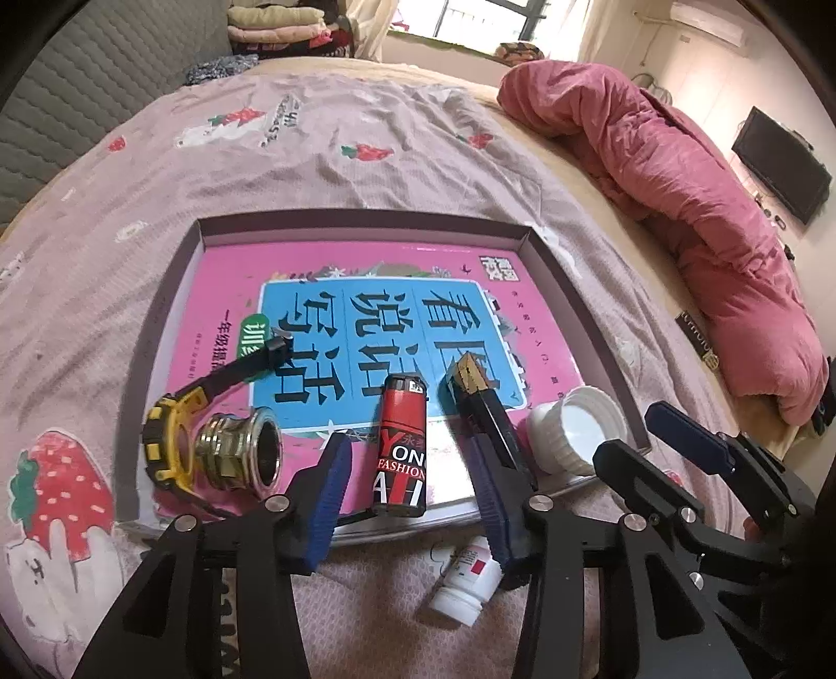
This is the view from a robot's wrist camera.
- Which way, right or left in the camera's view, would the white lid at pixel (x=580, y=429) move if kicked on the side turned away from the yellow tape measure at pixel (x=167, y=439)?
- Left
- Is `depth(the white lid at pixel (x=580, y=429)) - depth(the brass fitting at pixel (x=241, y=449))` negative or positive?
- Positive
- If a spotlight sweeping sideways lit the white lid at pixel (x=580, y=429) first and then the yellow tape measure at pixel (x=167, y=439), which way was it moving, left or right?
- Left
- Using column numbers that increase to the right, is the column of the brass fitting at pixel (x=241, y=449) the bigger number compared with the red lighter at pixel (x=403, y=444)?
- No
